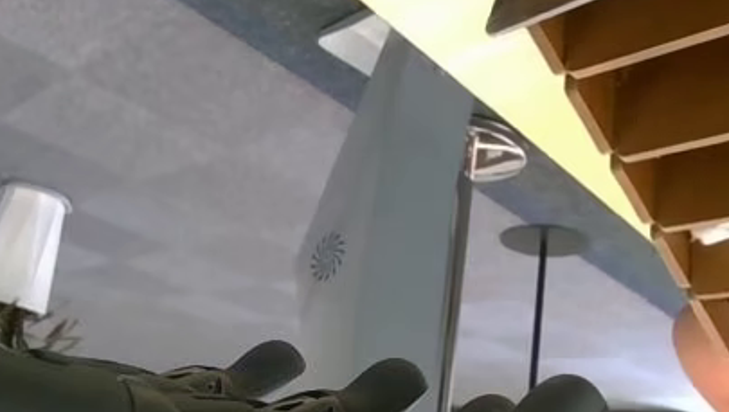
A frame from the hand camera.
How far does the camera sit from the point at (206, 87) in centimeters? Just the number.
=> 193
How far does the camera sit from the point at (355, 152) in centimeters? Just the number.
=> 144
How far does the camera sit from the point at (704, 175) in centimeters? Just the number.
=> 20
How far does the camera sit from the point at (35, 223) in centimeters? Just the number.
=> 272
